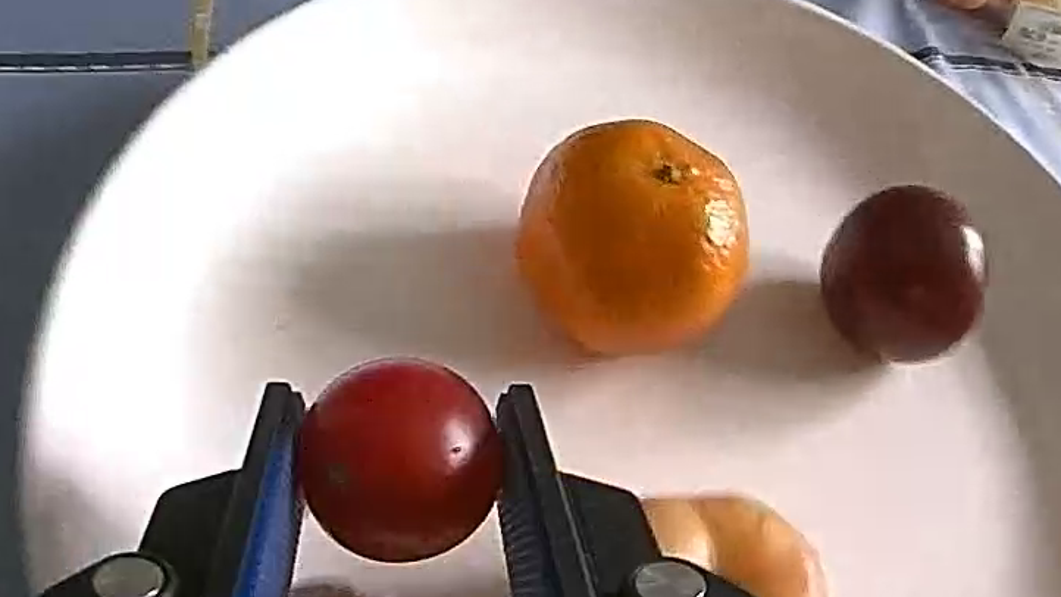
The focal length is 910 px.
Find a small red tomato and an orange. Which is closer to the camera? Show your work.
Small red tomato: pixel (400, 452), depth ≈ 10.6 cm
Orange: pixel (629, 219), depth ≈ 16.1 cm
Compare the depths: 10.6 < 16.1
Closer: small red tomato
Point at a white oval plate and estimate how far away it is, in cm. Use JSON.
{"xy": [310, 212], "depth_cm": 19.1}
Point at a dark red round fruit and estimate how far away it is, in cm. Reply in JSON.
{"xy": [907, 252], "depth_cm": 17.0}
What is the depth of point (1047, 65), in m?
0.30
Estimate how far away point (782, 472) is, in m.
0.17
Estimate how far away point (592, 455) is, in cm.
16.9
